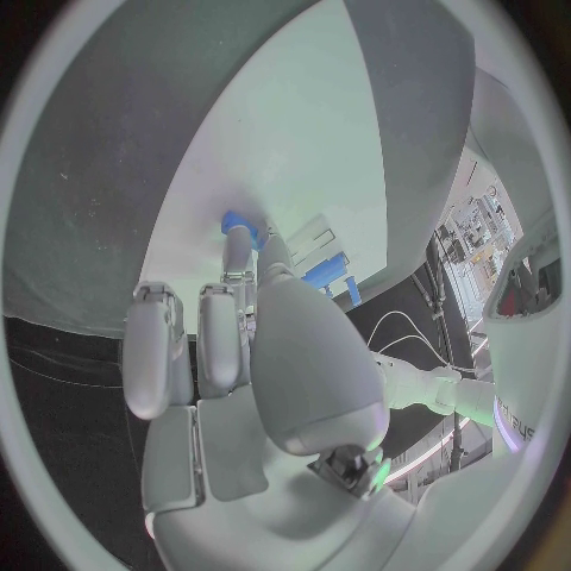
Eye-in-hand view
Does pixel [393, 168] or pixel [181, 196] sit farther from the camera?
pixel [393, 168]
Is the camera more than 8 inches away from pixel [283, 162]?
no
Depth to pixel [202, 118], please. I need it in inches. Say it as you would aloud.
two inches
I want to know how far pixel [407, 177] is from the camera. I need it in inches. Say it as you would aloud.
five inches
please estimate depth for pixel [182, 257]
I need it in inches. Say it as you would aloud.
five inches
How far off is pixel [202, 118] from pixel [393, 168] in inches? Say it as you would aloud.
six inches
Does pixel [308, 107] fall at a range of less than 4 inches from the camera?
yes
